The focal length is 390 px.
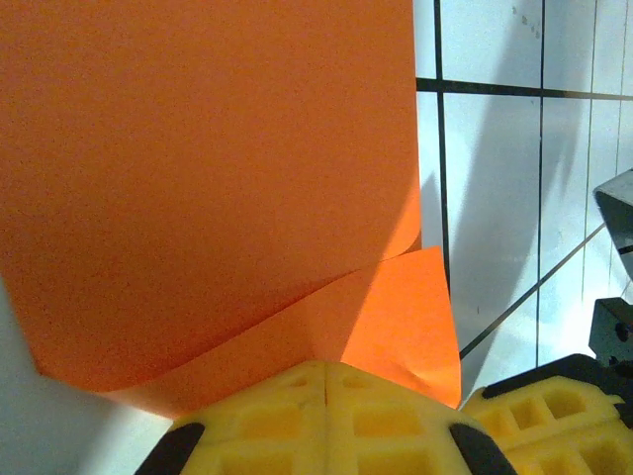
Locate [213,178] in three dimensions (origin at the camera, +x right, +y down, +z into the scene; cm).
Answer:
(-1.9, -1.1, 7.2)

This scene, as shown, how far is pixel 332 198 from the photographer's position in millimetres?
93

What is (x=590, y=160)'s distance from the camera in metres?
0.271

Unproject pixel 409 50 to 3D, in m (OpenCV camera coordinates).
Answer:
(0.027, -0.054, 0.110)

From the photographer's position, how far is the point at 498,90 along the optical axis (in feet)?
0.512

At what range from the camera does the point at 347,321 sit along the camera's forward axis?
0.098 meters

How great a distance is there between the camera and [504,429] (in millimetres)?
124

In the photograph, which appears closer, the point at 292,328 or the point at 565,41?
the point at 292,328

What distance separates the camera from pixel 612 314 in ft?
0.462

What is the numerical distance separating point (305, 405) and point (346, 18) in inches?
3.38

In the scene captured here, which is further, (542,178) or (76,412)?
(542,178)

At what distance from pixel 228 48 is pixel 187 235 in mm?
35

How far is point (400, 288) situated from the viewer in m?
0.108

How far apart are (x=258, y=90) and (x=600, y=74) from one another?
0.295 metres

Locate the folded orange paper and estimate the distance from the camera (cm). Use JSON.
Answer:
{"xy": [198, 178], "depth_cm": 7.0}

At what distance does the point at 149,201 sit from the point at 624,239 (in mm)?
127

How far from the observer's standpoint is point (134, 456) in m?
0.067

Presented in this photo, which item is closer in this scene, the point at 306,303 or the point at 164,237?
the point at 164,237
